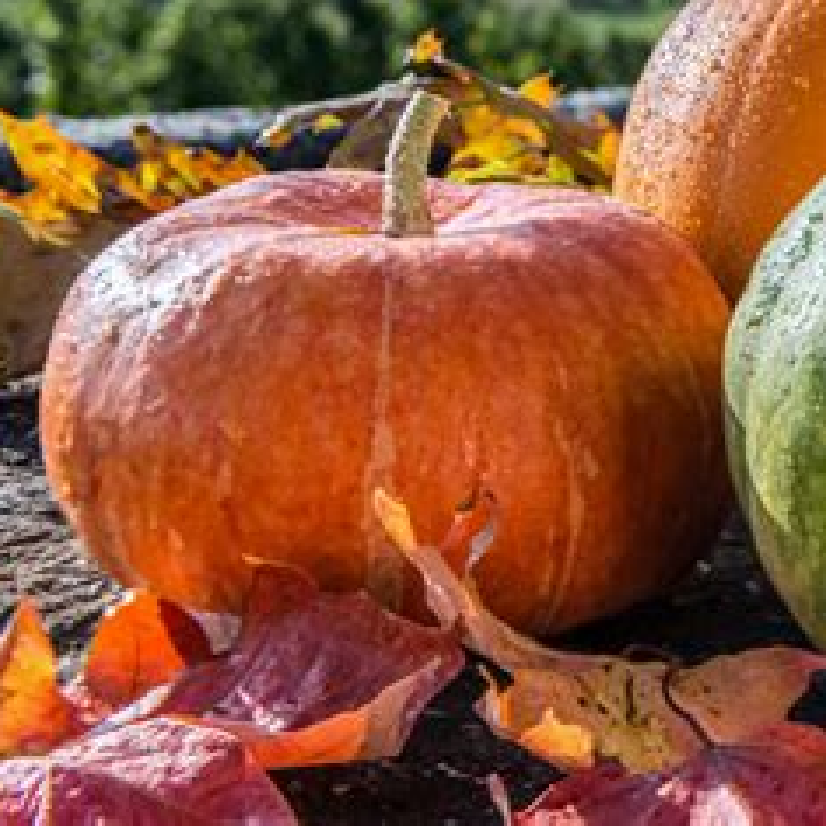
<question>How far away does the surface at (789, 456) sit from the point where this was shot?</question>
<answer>0.836 meters</answer>
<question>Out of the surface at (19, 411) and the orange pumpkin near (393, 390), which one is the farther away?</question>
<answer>the surface at (19, 411)</answer>
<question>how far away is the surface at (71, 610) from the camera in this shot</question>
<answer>0.963 meters</answer>
